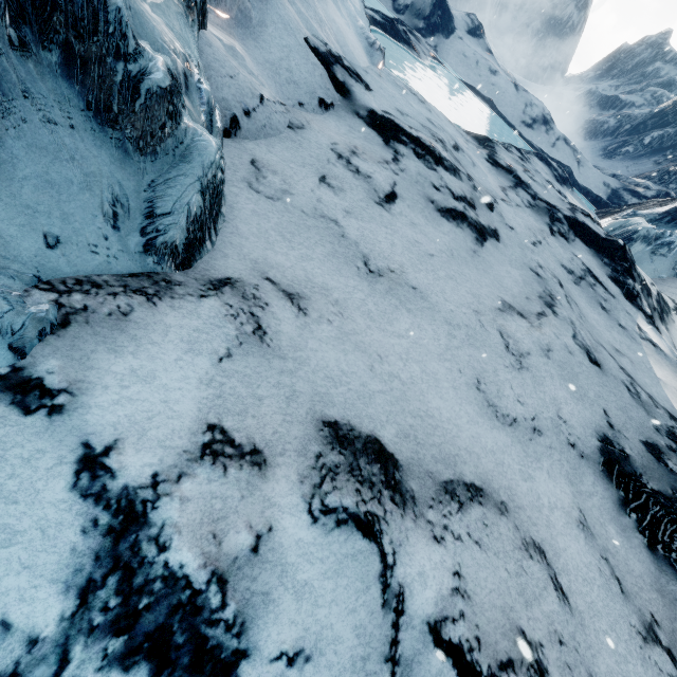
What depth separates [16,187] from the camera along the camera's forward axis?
2424 mm

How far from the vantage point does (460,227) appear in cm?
812

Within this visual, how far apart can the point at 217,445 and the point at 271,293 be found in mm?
1858

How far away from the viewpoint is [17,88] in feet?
7.82

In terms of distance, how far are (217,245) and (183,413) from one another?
2099 mm

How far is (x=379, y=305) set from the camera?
4.88 m

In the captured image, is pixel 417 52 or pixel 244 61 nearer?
pixel 244 61

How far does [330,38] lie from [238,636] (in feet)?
43.1

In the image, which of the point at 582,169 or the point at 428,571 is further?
the point at 582,169

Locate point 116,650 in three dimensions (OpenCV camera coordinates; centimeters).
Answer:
(-114, 160, 174)

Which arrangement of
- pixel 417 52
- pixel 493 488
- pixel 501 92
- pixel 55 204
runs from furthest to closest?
pixel 501 92
pixel 417 52
pixel 493 488
pixel 55 204

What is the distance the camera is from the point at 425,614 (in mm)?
2596

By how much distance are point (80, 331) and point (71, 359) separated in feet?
0.69

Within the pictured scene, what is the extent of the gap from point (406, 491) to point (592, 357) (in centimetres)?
681

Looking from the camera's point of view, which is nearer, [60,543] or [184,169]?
[60,543]

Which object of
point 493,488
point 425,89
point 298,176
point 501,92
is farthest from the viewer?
point 501,92

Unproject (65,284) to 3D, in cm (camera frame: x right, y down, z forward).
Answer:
(-204, -41, 252)

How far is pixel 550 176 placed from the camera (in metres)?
24.6

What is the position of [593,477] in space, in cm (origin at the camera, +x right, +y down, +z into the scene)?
(405, 221, 537)

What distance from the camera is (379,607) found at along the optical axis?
8.11ft

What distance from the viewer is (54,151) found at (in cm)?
258

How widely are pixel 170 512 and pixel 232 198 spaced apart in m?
3.77

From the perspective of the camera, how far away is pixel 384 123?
8.59 m
